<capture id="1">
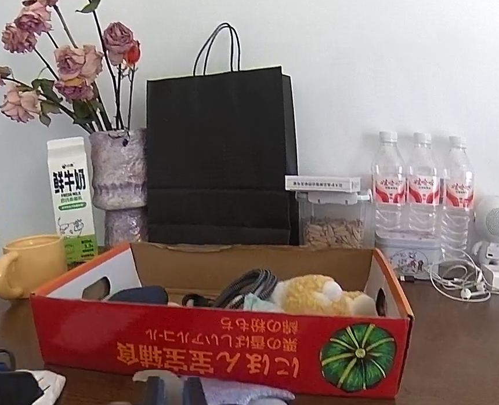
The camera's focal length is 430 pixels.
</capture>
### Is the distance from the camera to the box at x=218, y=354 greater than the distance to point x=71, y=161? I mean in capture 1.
No.

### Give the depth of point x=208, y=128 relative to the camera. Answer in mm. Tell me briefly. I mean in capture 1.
722 mm from the camera.

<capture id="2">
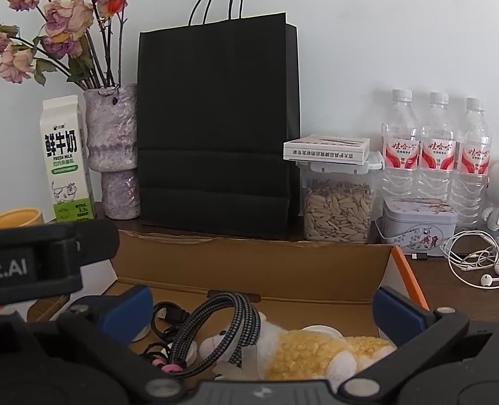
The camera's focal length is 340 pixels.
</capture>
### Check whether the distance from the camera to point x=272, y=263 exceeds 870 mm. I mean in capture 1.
No.

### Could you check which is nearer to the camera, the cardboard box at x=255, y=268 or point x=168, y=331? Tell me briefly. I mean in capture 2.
Going with point x=168, y=331.

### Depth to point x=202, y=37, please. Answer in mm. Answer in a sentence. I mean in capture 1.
I'd estimate 809 mm.

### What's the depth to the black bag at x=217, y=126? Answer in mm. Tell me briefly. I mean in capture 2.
Approximately 487 mm.

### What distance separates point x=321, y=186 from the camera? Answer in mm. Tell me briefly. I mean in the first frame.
612 mm.

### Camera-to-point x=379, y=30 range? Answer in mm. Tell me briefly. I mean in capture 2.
472 mm from the camera.

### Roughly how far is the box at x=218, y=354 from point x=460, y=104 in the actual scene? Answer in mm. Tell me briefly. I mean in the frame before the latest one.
Roughly 642 mm in a straight line.

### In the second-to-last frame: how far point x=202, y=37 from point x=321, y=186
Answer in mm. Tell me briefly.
~405 mm

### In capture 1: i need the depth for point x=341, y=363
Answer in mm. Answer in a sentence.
Point x=341, y=363 sits about 309 mm away.

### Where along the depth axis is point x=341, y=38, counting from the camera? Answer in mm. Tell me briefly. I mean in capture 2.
495 mm, roughly.

